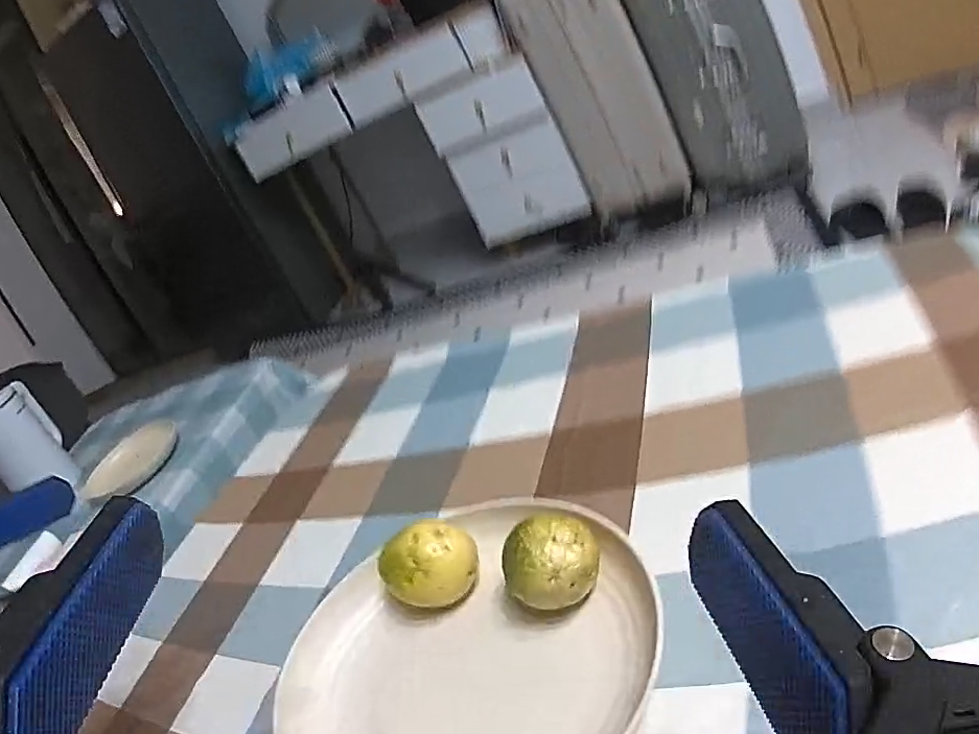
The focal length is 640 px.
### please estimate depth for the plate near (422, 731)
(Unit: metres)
0.260 metres

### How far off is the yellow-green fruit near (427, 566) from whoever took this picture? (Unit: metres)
0.307 metres

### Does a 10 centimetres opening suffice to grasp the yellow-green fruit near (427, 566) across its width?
Yes

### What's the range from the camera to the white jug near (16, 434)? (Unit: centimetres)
99.7 centimetres

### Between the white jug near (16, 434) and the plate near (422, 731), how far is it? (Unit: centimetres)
105.1 centimetres

